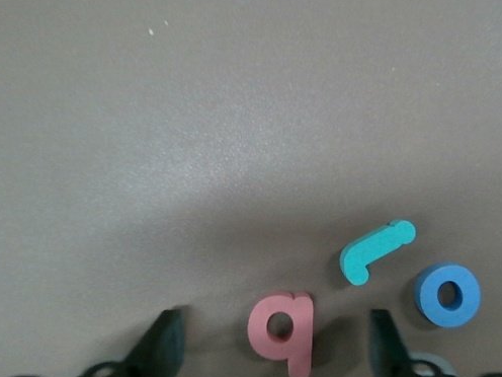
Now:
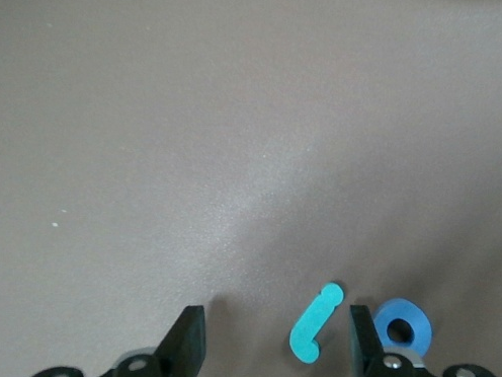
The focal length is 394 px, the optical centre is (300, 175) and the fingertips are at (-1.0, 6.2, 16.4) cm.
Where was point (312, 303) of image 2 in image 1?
[381, 231]
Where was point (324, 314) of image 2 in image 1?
[388, 247]
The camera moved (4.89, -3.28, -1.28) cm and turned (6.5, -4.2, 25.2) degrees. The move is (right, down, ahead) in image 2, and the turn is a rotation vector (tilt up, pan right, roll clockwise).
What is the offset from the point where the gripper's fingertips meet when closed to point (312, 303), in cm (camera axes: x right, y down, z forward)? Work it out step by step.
Match in image 1: (381, 231)
Lens distortion: small
With the camera's turn undone = (381, 231) rotated by (-6.5, 4.2, -25.2) degrees = (439, 229)
Shift in x = 439 - 312 = 127 px
Pixels from centre = 439 - 300 = 139 px
Depth = (focal length · move right - pixels from centre · move ahead) / shift = (394 · 4.89 - 139 · (-1.28)) / 127 = (1926.66 - (-177.92)) / 127 = 2104.58 / 127 = 16.6 cm
Right of the camera = (x - centre x) · depth / focal length = (312 - 300) · 16.6 / 394 = 0.5 cm
Down from the camera = (y - centre y) · depth / focal length = (303 - 175) · 16.6 / 394 = 5.4 cm
From the fingertips = (right, down, depth) - fingertips = (0.5, 5.4, 16.6) - (-1.0, 6.2, 16.4) = (1.5, -0.8, 0.2) cm
Between the fingers? yes
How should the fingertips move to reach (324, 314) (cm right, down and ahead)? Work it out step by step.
Match in image 1: (388, 247)
Lens distortion: small
With the camera's turn undone = (388, 247) rotated by (-6.5, 4.2, -25.2) degrees = (454, 242)
Shift in x = 454 - 324 = 130 px
Pixels from centre = 454 - 300 = 154 px
Depth = (focal length · move right - pixels from centre · move ahead) / shift = (394 · 4.89 - 154 · (-1.28)) / 130 = (1926.66 - (-197.12)) / 130 = 2123.78 / 130 = 16.3 cm
Right of the camera = (x - centre x) · depth / focal length = (324 - 300) · 16.3 / 394 = 1.0 cm
Down from the camera = (y - centre y) · depth / focal length = (314 - 175) · 16.3 / 394 = 5.8 cm
From the fingertips = (right, down, depth) - fingertips = (1.0, 5.8, 16.3) - (-1.0, 6.2, 16.4) = (2.0, -0.4, -0.1) cm
Between the fingers? maybe
